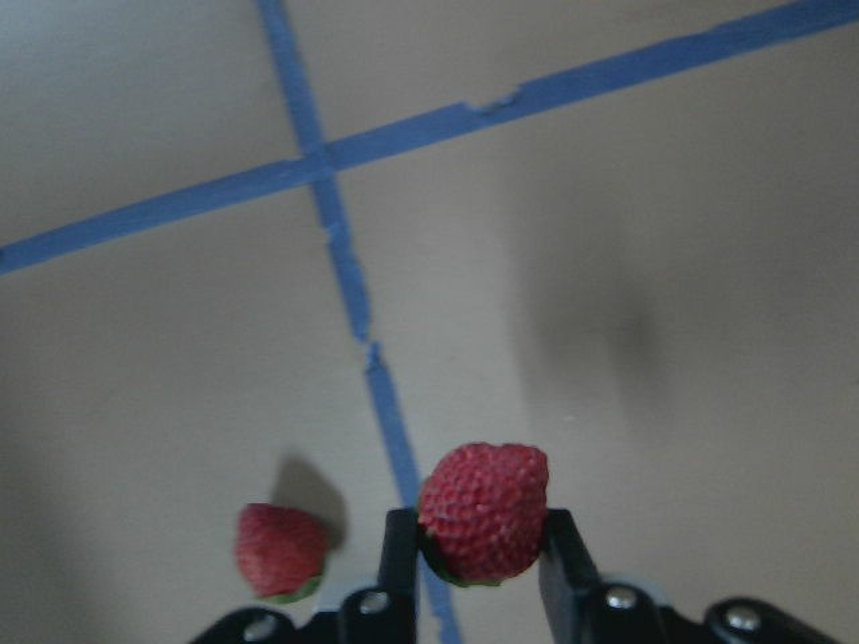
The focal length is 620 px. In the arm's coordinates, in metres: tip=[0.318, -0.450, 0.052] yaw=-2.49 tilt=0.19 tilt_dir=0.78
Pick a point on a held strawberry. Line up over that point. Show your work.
Held strawberry: at (483, 510)
Where the gripper would land: (479, 548)
Error right in the image: about 0.004 m
Error up in the image: about 0.021 m
Image right, in the arm's axes = (cos(yaw), sin(yaw)) = (cos(-2.49), sin(-2.49)) = (-0.795, -0.606)
Image up, in the arm's axes = (-sin(yaw), cos(yaw)) = (0.606, -0.795)
Move = error right * image right + error up * image up = 0.004 * (-0.795, -0.606) + 0.021 * (0.606, -0.795) = (0.010, -0.019) m
New position = tip + move = (0.318, -0.450) + (0.010, -0.019) = (0.328, -0.469) m
Distance to move = sqrt(0.010^2 + (-0.019)^2) = 0.021 m
Lined up to begin with (within 0.02 m)? 0.021 >= 0.02, so no
